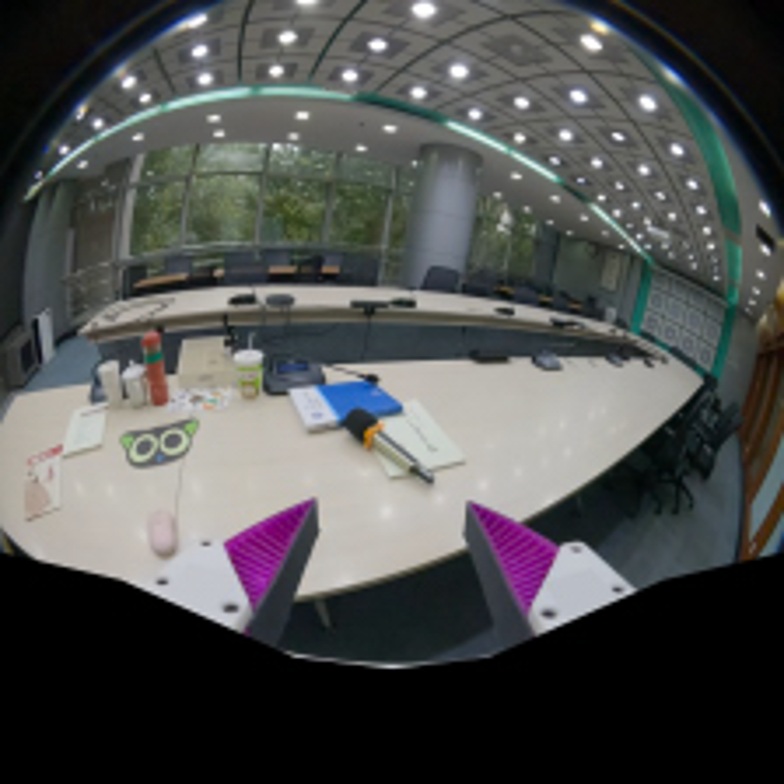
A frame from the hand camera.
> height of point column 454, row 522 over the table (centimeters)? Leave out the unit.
0.0
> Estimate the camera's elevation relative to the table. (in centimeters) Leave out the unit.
47.8
